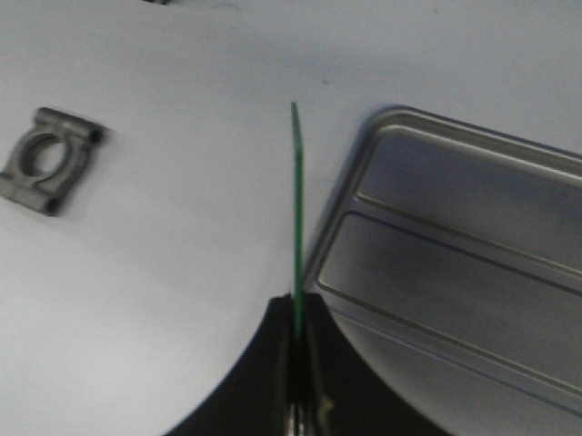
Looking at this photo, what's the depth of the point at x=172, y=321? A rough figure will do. approx. 0.21 m
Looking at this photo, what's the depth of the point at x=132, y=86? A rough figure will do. approx. 0.25 m
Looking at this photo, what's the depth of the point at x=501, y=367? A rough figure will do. approx. 0.18 m
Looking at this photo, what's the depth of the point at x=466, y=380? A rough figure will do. approx. 0.18 m
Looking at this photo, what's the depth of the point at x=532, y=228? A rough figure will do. approx. 0.19 m
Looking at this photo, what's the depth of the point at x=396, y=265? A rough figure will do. approx. 0.20 m
